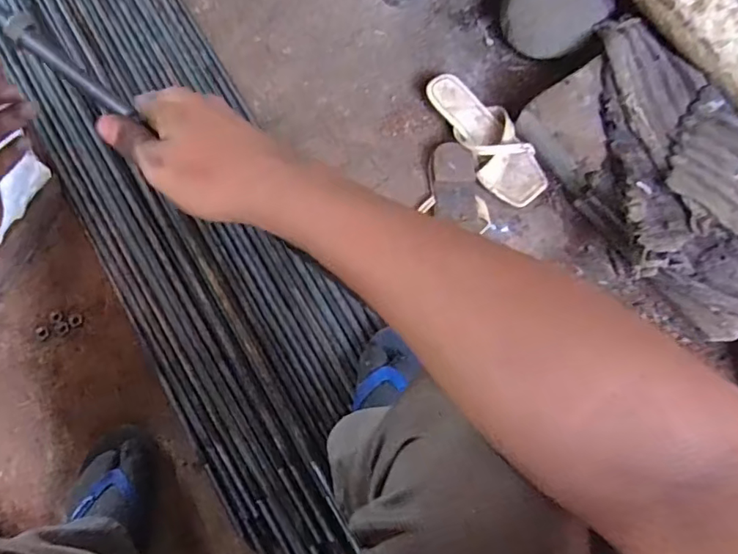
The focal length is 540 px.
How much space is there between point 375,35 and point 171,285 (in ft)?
1.822

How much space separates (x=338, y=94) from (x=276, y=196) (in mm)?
688

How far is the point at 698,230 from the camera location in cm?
77.7

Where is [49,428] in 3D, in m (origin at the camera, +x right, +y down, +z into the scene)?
(-0.437, 0.207, 0.676)

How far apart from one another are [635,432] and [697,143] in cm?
73.9

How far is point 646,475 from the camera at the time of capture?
8.20 inches

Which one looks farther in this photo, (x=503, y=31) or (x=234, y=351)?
(x=503, y=31)

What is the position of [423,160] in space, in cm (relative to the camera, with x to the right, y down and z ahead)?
(7.9, -18.1, 87.0)

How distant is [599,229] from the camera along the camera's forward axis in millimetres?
849

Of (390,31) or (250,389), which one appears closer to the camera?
(250,389)

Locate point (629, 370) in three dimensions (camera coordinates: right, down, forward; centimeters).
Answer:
(9.3, 3.5, 21.3)

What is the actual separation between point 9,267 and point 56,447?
0.885ft

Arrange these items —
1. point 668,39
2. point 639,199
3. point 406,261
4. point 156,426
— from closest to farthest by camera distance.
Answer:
1. point 406,261
2. point 156,426
3. point 639,199
4. point 668,39

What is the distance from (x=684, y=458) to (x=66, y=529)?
1.810ft

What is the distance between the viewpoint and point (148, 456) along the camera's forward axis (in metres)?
0.681

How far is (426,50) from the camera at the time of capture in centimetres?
95.9

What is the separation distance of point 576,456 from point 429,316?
0.257ft

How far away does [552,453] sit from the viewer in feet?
0.738

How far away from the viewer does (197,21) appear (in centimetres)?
91.0

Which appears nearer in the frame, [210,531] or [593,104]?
[210,531]

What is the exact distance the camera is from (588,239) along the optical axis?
87.4 centimetres

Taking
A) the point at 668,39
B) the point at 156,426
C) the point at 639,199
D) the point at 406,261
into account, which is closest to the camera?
the point at 406,261

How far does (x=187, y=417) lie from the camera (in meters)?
0.690
